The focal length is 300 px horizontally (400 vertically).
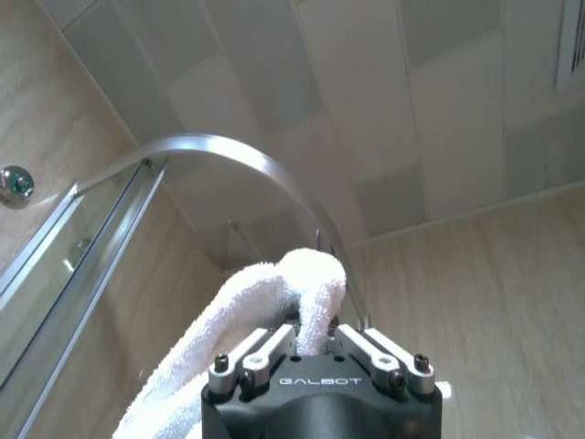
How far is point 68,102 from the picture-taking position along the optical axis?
3.587 feet

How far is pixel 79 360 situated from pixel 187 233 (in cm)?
66.8

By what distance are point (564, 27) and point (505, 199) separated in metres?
0.51

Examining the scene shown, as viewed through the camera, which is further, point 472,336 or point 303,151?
point 303,151

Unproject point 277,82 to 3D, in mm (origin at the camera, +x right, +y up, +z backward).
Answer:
(-67, 397, -1102)

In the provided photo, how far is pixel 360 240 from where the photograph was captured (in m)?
1.48

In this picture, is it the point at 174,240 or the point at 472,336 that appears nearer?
the point at 472,336

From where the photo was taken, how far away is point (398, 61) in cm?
101.2

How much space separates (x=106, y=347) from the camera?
1.10m

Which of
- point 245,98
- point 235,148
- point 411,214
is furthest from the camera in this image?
point 411,214

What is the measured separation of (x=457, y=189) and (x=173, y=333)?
4.425ft

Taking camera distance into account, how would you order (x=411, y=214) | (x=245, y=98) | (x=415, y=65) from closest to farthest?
1. (x=415, y=65)
2. (x=245, y=98)
3. (x=411, y=214)

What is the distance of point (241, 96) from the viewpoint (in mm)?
1148

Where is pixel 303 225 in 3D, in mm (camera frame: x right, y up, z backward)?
(38, 0, -1485)

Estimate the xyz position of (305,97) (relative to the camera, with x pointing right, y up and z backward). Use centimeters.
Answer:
(3.9, 36.2, -112.1)

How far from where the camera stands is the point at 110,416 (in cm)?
107.0

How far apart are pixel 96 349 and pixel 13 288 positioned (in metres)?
0.32

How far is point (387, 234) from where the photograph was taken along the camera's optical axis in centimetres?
143.9

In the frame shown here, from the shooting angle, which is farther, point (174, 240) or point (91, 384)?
point (174, 240)

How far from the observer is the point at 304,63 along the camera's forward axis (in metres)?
1.05

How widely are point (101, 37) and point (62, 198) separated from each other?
46.7 centimetres

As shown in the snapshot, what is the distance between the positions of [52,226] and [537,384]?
1.55 meters

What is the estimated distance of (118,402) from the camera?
1.10m
